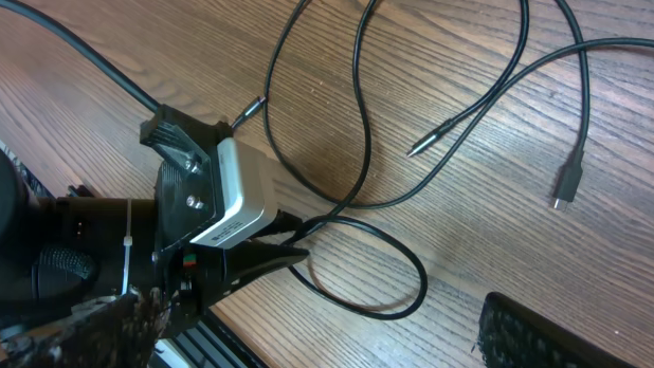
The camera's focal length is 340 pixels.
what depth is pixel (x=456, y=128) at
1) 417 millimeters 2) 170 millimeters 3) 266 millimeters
3) 266 millimeters

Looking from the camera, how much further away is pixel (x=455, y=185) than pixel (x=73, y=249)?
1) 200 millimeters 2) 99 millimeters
2) 99 millimeters

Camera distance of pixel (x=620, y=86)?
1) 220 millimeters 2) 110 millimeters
1) 220 millimeters

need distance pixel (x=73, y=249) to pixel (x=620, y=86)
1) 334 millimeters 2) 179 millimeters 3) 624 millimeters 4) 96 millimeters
1) 334 millimeters

